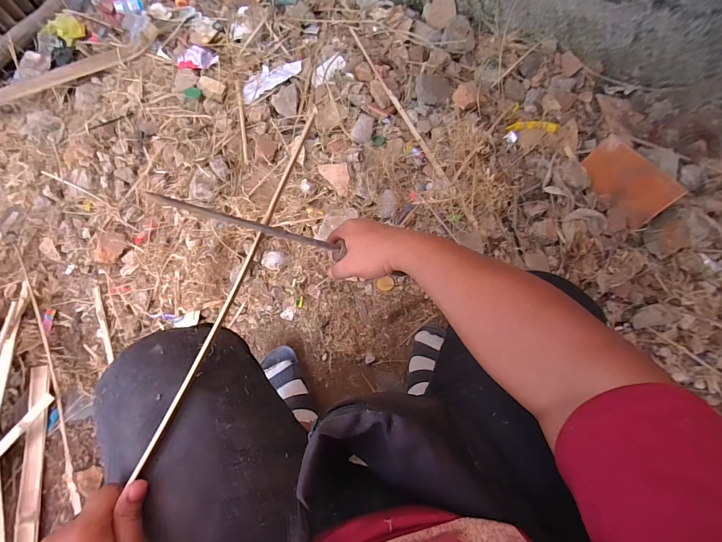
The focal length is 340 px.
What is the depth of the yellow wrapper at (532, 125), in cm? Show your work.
Endpoints: (508, 125), (559, 127)
Real size ≈ 13.3 cm
Apparent size = √((559 − 508)² + (127 − 125)²) = 51 px
Depth = focal length × real size / apparent size = 340 × 13.3 / 51 = 88.7 cm
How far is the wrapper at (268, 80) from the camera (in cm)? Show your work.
Endpoints: (243, 98), (301, 61)
Real size ≈ 19.0 cm
Apparent size = √((301 − 243)² + (98 − 61)²) = 69 px
Depth = focal length × real size / apparent size = 340 × 19.0 / 69 = 93.6 cm
